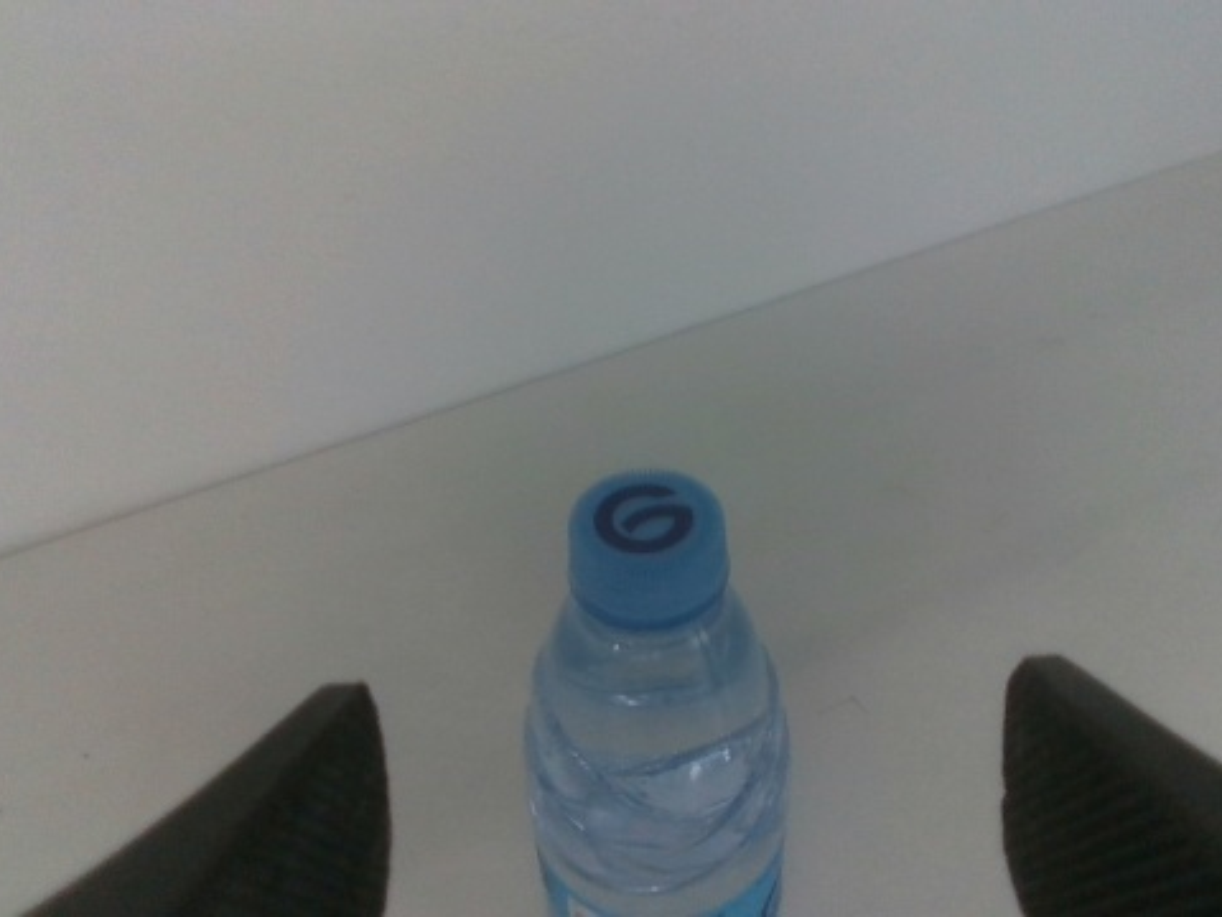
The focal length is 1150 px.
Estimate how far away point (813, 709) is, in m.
0.393
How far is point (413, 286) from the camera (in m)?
0.475
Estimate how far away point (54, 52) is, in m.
0.366
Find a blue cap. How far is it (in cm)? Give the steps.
Position in the image: (645, 526)
Edge pixels: (571, 550), (726, 550)
Size in pixels = 726 - 571 = 155 px
Real size ≈ 3.2 cm
Depth = focal length · real size / size in pixels = 1150 · 3.2 / 155 = 23.7 cm
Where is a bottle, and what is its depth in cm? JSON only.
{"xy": [655, 737], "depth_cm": 24.7}
